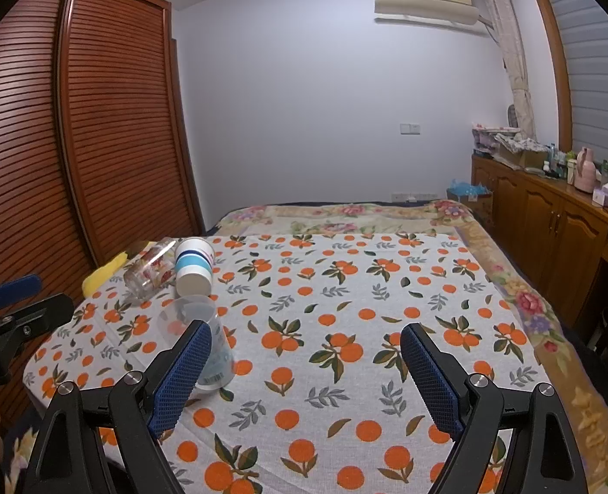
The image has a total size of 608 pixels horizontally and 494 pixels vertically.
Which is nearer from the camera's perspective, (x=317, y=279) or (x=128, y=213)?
(x=317, y=279)

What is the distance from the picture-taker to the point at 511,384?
0.18 metres

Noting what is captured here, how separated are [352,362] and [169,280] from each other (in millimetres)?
319

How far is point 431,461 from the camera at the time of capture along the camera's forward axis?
0.14 m

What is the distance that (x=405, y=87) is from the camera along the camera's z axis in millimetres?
1775

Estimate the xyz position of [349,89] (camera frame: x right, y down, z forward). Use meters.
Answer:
(0.368, -1.279, 1.882)

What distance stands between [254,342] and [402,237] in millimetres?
348

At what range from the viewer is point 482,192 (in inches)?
64.85

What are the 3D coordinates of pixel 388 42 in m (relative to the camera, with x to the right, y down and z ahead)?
(0.678, -1.652, 1.610)

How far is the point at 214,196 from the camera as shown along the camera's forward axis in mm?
2546

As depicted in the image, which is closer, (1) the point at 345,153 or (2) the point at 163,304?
(2) the point at 163,304

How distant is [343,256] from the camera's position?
17.68 inches

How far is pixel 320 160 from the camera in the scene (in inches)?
87.14

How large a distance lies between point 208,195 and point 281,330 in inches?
98.92

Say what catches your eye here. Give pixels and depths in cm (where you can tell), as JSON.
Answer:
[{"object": "clear cup", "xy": [218, 361]}, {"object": "paper cup", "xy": [194, 269], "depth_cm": 34.6}]

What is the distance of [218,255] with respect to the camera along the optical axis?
48.9 centimetres

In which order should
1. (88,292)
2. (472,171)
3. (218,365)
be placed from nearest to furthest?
1. (218,365)
2. (88,292)
3. (472,171)

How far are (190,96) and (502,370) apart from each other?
2742 millimetres
